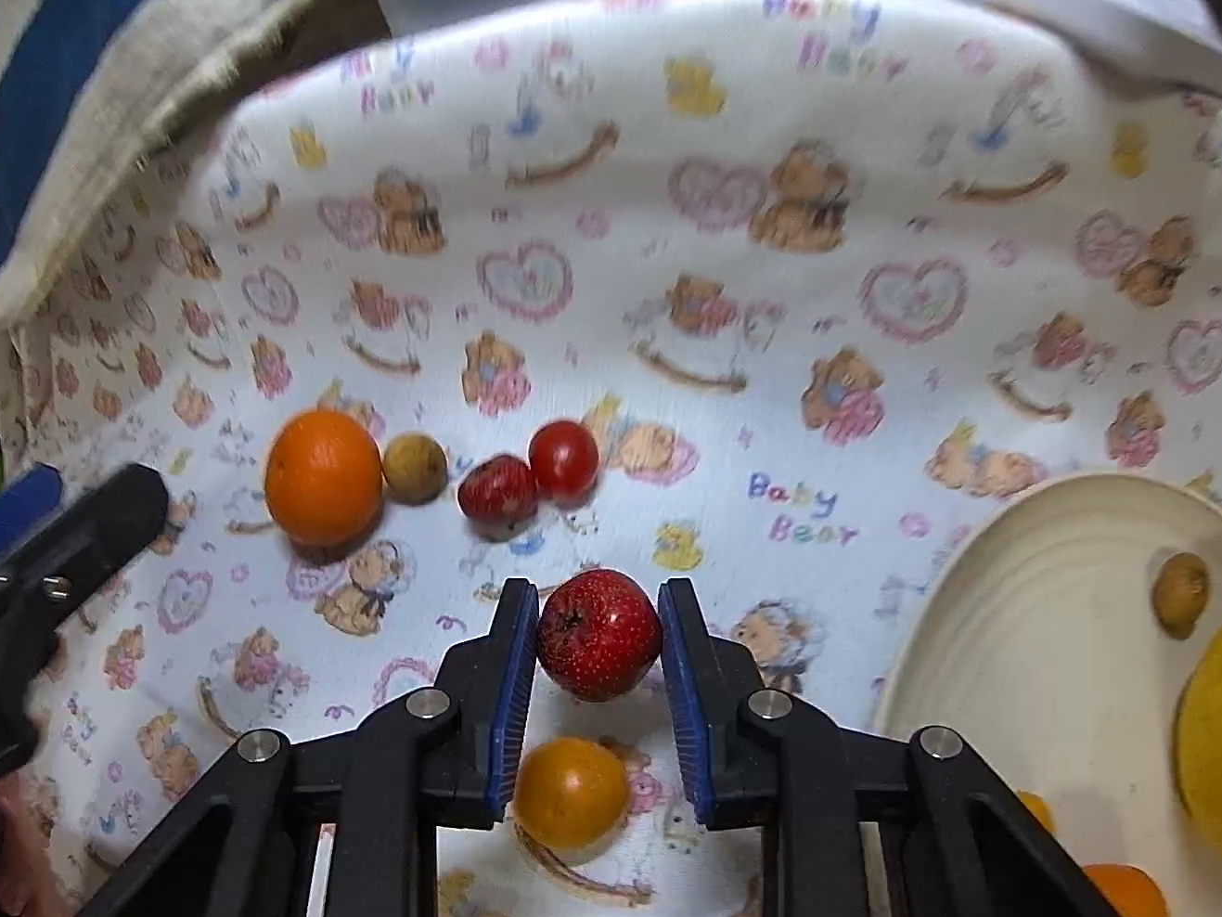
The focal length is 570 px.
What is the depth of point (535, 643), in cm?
11.3
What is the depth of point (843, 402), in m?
0.187
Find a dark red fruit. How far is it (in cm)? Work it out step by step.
Location: (599, 624)
Edges: (563, 583), (632, 688)
Apparent size = √((632 − 563)² + (688 − 583)²) = 126 px
Actual size ≈ 2.6 cm
Distance = focal length × actual size ÷ apparent size = 570 × 2.6 ÷ 126 = 11.8 cm
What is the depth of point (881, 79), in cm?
11.1
